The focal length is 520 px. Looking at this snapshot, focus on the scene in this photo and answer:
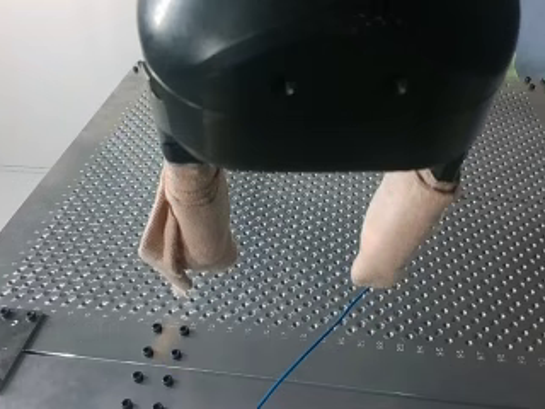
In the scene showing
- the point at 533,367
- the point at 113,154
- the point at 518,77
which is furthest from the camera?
the point at 518,77

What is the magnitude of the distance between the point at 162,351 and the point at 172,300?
7.1cm

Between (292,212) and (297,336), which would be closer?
(297,336)

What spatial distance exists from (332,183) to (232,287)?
0.239 metres

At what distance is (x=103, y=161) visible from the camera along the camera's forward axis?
32.69 inches

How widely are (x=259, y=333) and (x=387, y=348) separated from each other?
13.7 centimetres

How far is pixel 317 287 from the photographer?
24.14 inches

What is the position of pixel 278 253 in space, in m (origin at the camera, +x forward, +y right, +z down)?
(0.659, 0.008, 0.062)

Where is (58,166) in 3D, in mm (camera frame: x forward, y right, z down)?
(820, -337, -60)

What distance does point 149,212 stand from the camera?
73.1cm

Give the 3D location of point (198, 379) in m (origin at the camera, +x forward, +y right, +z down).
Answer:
(0.517, -0.075, 0.176)

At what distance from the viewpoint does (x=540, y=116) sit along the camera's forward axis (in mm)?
922

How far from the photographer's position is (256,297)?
0.603 m

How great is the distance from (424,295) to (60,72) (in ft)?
4.670

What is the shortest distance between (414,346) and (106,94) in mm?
1394

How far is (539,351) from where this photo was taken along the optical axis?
0.540 m

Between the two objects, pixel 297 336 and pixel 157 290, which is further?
pixel 157 290

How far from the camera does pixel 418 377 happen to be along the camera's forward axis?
0.518 metres

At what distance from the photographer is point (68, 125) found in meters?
1.761

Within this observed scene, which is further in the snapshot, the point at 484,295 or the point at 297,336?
the point at 484,295

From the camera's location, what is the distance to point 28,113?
175.3cm

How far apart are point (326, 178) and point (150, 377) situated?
39.0cm

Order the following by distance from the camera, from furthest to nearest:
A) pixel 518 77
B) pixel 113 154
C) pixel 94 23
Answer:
pixel 94 23, pixel 518 77, pixel 113 154
